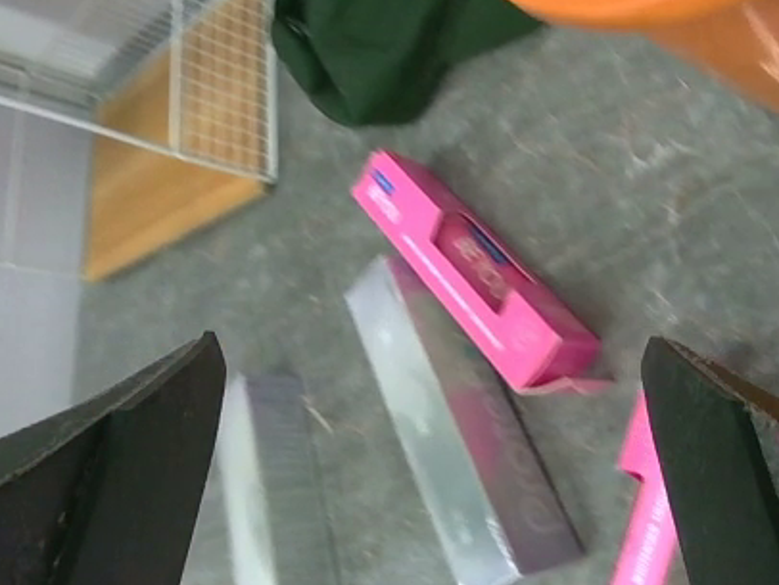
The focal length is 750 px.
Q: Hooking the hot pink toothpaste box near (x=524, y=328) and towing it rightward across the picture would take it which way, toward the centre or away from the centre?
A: away from the centre
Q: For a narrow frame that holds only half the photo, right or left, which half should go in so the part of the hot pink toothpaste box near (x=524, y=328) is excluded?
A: left
